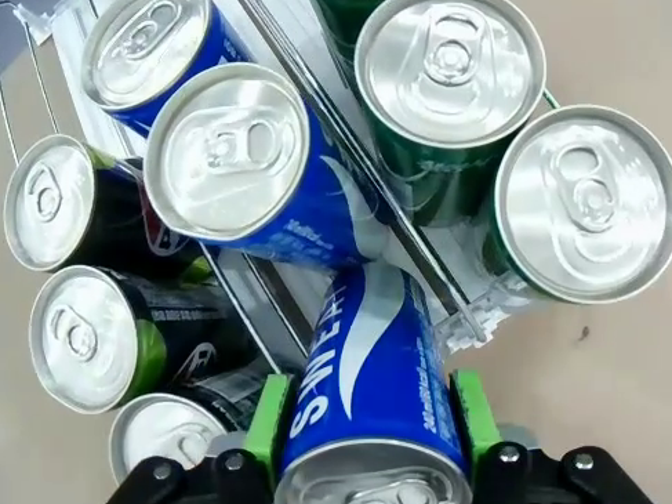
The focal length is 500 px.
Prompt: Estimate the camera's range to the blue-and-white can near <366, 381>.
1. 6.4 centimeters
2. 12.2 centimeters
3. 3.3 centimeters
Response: 2. 12.2 centimeters

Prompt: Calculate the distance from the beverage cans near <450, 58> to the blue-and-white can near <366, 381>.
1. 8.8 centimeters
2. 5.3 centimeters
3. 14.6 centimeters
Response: 1. 8.8 centimeters

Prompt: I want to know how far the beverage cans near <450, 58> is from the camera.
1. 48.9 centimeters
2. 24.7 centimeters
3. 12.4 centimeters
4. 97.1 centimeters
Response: 3. 12.4 centimeters

